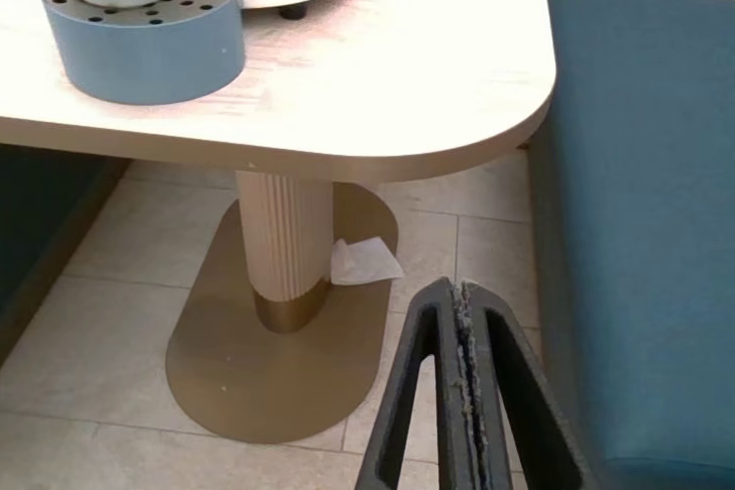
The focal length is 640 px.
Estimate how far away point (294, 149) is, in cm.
38.4
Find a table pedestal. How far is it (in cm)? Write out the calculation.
Location: (277, 335)
Endpoints: (188, 295), (383, 327)
Apparent span = √((383 - 188)² + (327 - 295)²) = 198 px
Actual span ≈ 38.3 cm
Distance = focal length × actual span / apparent span = 640 × 38.3 / 198 = 123.8 cm
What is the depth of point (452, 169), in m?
0.423
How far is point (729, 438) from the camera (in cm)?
62.0
